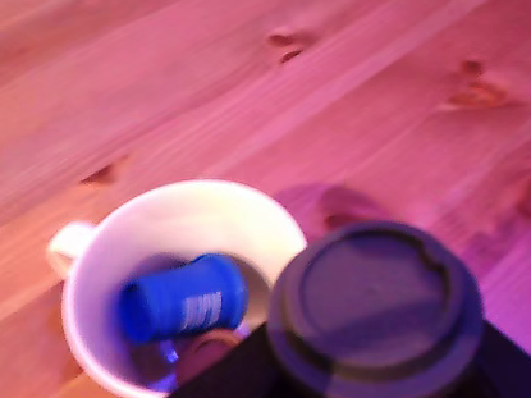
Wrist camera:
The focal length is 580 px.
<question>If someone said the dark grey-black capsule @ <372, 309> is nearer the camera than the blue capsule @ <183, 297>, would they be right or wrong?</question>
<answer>right</answer>
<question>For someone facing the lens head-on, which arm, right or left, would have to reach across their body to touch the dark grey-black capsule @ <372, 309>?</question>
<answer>right</answer>
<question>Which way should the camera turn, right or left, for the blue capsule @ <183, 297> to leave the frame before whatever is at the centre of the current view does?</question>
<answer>right</answer>
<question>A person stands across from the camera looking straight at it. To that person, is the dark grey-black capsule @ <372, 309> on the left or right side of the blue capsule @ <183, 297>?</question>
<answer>left</answer>
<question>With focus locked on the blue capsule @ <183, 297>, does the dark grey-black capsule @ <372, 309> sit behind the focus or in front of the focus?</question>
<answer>in front of the focus</answer>
